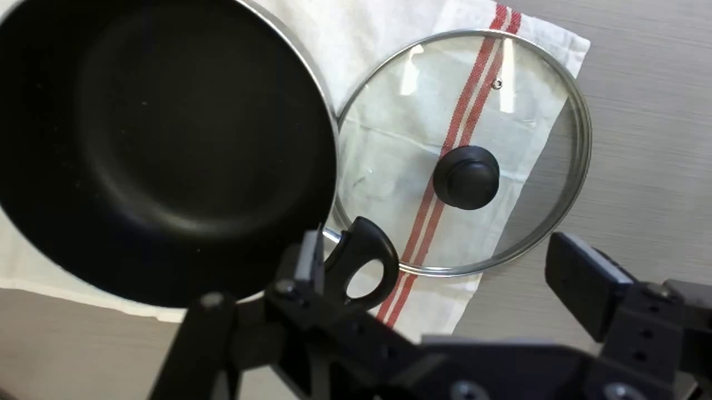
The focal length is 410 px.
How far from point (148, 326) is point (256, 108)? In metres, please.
0.302 m
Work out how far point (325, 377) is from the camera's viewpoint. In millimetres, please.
96 mm
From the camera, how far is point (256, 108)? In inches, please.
14.8 in
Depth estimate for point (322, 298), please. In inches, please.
4.4 in
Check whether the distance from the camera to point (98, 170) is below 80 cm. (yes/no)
Yes
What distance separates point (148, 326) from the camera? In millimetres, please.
484 mm
